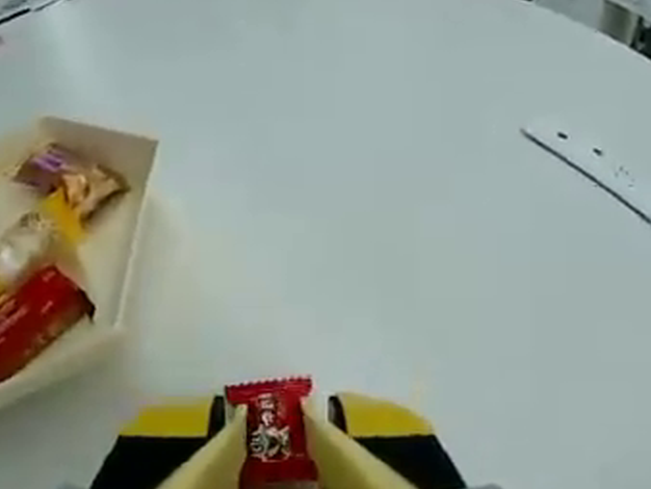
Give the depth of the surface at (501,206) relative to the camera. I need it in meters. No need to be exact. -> 0.22 m
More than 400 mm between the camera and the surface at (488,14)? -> yes
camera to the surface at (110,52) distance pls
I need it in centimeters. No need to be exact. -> 38 cm
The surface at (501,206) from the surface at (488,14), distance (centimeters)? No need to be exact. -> 50 cm
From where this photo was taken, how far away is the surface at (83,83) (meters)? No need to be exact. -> 0.33 m
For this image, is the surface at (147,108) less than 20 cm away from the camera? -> no
